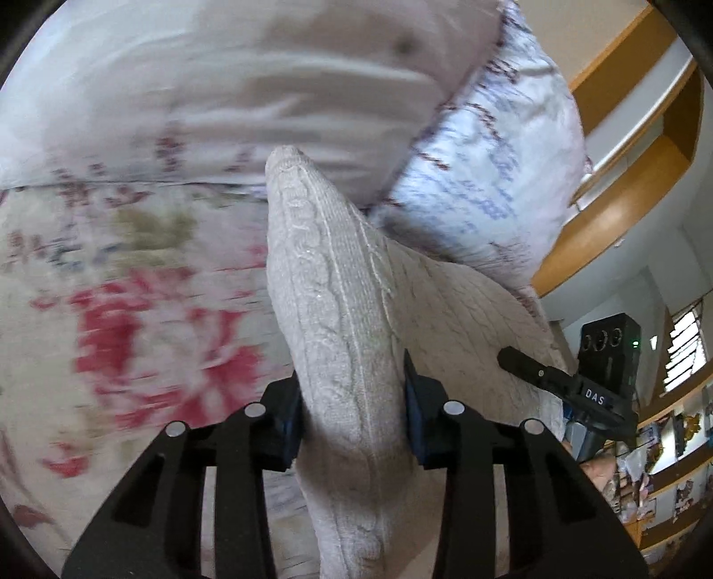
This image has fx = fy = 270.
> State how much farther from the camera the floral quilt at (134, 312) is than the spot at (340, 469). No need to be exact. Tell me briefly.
The gap is 4 cm.
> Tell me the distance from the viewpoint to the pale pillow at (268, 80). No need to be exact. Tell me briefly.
The pale pillow at (268, 80) sits about 13 cm away.
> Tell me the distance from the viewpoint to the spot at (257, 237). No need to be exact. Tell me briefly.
It's about 21 cm away.
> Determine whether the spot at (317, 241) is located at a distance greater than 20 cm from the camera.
No
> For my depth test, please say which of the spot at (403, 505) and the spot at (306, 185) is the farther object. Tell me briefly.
My answer is the spot at (306, 185).
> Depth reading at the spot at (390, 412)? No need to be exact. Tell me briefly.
Estimated at 9 cm.
